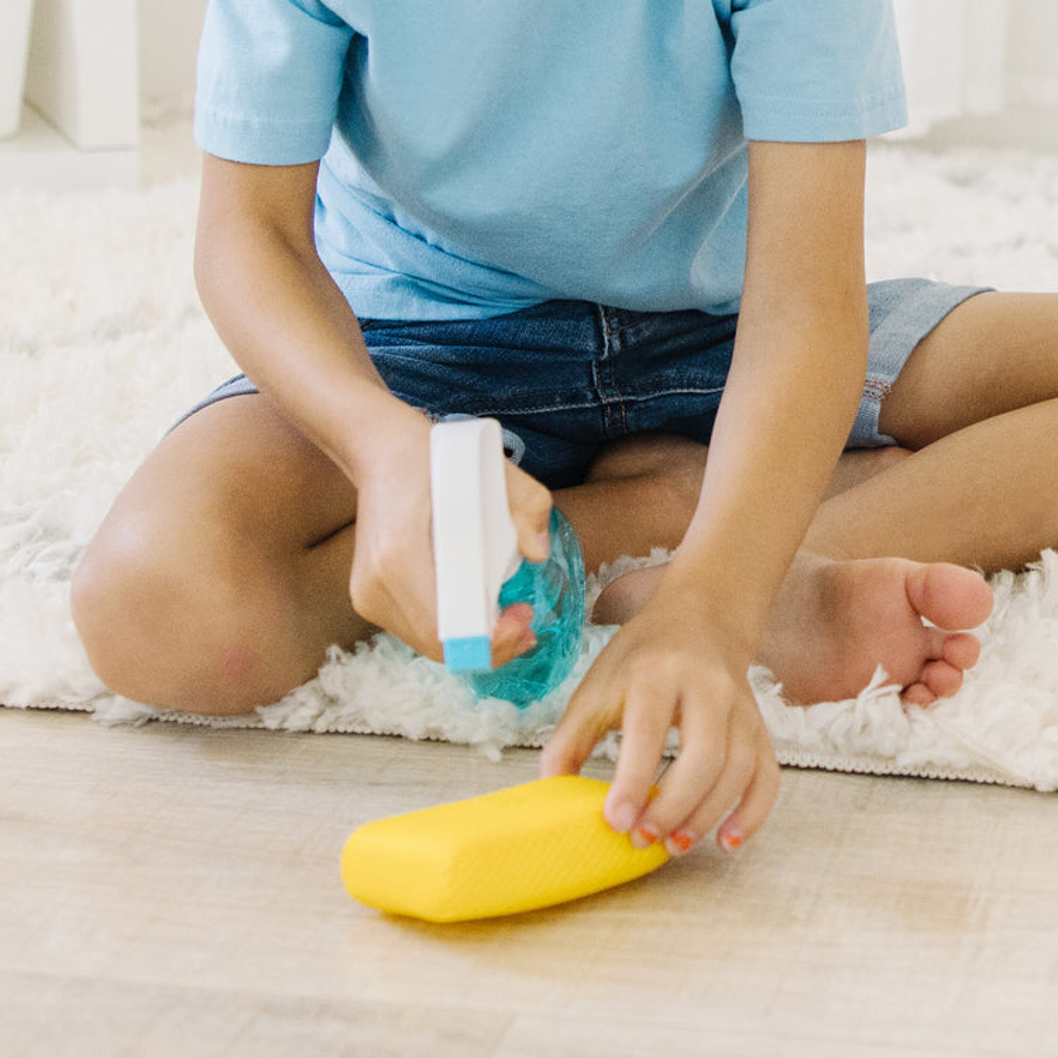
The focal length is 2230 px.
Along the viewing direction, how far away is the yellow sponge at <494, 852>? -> The estimated depth of the yellow sponge at <494, 852> from the camera is 92 centimetres.
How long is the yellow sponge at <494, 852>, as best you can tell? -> A ruler laid along the yellow sponge at <494, 852> would read about 13 centimetres.
